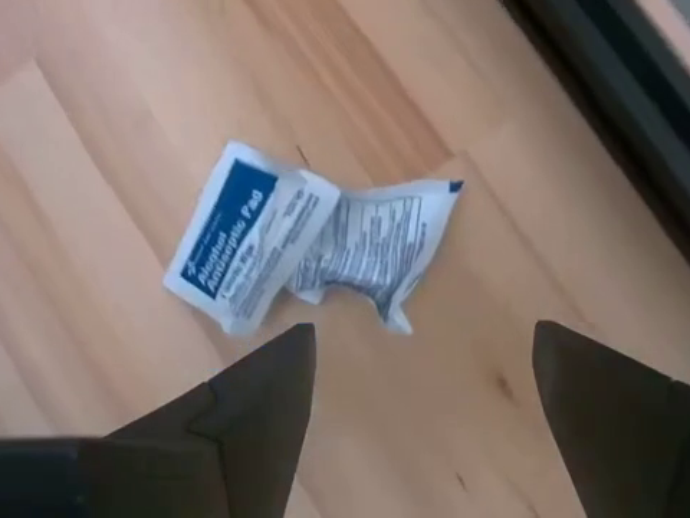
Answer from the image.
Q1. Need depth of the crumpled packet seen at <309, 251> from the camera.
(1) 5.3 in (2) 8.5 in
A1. (1)

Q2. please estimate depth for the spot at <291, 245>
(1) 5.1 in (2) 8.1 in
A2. (1)

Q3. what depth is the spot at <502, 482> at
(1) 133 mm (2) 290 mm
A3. (1)

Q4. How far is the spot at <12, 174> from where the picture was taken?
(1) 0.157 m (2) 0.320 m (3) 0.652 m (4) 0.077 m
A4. (1)

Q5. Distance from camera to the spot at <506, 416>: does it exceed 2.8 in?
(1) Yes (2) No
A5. (1)

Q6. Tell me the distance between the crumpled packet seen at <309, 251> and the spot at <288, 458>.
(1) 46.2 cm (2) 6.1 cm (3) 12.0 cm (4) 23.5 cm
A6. (2)

